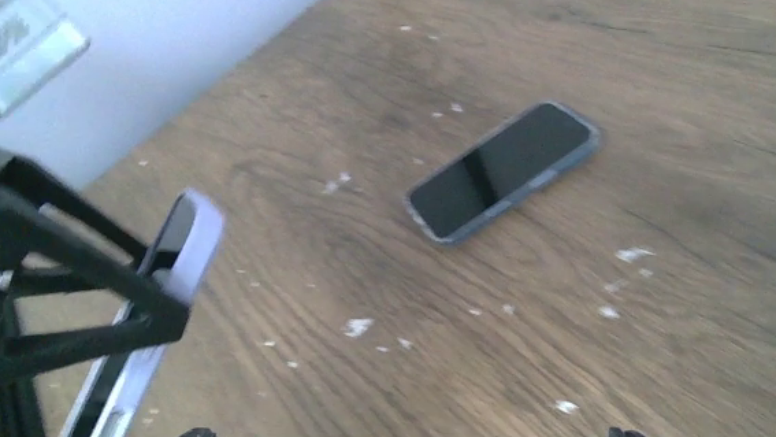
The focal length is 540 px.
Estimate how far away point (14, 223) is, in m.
0.16
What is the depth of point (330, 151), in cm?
54.0
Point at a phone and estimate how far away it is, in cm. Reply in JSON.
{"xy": [549, 139], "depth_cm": 42.0}
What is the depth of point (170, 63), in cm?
74.6
